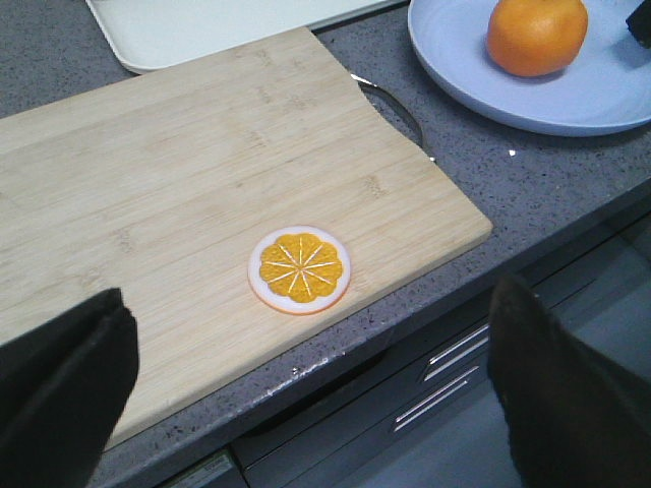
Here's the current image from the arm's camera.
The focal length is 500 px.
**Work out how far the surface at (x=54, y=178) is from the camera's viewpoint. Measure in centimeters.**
Approx. 31.7 centimeters.

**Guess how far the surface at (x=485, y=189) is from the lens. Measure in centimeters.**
Approx. 34.6 centimeters.

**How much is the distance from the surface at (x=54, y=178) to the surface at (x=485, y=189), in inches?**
Approx. 11.1 inches.

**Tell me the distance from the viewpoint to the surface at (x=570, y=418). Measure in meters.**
Approx. 0.076 meters.

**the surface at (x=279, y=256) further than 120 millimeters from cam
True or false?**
True.

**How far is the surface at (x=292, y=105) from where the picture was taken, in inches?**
Approx. 14.4 inches.

